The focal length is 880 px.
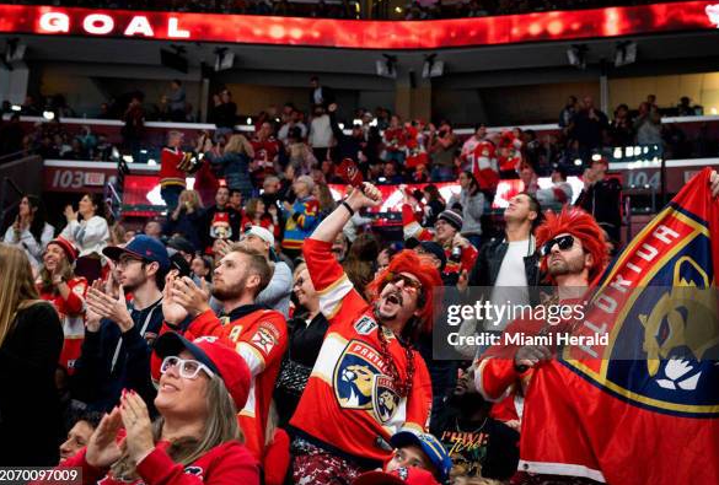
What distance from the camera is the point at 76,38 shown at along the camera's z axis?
78.8ft

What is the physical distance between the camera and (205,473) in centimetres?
301

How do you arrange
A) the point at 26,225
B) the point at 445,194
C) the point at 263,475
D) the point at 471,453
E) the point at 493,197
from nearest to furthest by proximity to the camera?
the point at 263,475, the point at 471,453, the point at 26,225, the point at 493,197, the point at 445,194

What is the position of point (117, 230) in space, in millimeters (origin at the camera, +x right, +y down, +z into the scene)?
(-2567, -130, 9383)

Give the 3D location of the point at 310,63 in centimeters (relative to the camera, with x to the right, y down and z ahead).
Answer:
(-143, -520, 2561)

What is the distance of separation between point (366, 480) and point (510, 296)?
281 cm

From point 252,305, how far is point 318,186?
614 cm

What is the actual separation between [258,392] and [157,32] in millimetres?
20361

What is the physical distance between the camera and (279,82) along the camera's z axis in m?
27.2

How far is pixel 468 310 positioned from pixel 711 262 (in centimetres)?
178

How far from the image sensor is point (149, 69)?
26284 millimetres

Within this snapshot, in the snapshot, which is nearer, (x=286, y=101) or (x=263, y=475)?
(x=263, y=475)

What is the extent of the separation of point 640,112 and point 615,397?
14.9 m

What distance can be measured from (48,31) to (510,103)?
13460 mm

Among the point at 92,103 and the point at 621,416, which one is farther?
the point at 92,103

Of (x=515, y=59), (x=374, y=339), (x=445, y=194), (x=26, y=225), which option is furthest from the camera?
(x=515, y=59)

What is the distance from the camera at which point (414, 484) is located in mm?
3362

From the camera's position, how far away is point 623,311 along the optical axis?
13.9ft

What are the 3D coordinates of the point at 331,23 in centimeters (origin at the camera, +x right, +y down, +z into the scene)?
(-76, -589, 2376)

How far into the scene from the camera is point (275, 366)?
4431 mm

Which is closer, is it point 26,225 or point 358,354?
point 358,354

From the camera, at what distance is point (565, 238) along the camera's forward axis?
471 centimetres

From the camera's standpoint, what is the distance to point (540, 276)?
5373 millimetres
